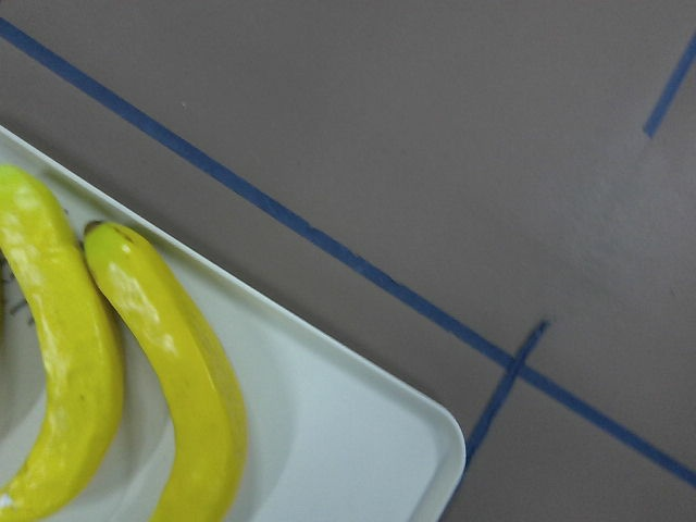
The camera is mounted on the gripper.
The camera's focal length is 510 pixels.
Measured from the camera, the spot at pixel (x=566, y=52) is 364mm away.
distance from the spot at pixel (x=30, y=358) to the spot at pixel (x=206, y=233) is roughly 117mm
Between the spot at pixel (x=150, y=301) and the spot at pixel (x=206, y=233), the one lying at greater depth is the spot at pixel (x=206, y=233).
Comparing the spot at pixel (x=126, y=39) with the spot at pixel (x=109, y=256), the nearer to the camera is the spot at pixel (x=109, y=256).
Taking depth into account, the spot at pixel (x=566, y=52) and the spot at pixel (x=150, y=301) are 327mm apart.
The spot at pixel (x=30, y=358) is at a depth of 278mm.
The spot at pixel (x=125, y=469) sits 281mm from the camera.
